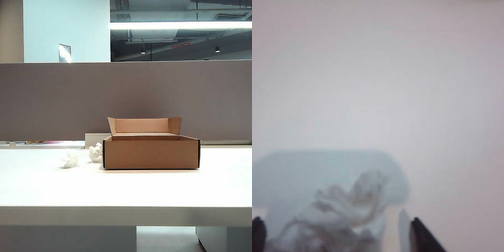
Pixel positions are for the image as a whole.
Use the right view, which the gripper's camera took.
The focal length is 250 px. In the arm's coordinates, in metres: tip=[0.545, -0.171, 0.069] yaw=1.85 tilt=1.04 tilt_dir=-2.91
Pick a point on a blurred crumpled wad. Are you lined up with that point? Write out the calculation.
Blurred crumpled wad: at (348, 204)
Where the gripper would land if it went straight down: (338, 232)
Gap right in the picture: about 0.005 m
Gap up in the picture: about 0.013 m
Picture right, in the arm's axes = (cos(yaw), sin(yaw)) = (cos(1.85), sin(1.85)) = (-0.276, 0.961)
Picture up, in the arm's axes = (-sin(yaw), cos(yaw)) = (-0.961, -0.276)
Move = gap right * picture right + gap up * picture up = 0.005 * (-0.276, 0.961) + 0.013 * (-0.961, -0.276) = (-0.014, 0.001) m
Goal = tip + move = (0.545, -0.171) + (-0.014, 0.001) = (0.531, -0.170) m
Distance to move = sqrt((-0.014)^2 + 0.001^2) = 0.014 m
Lined up (within 0.02 m)? 0.014 < 0.02, so yes
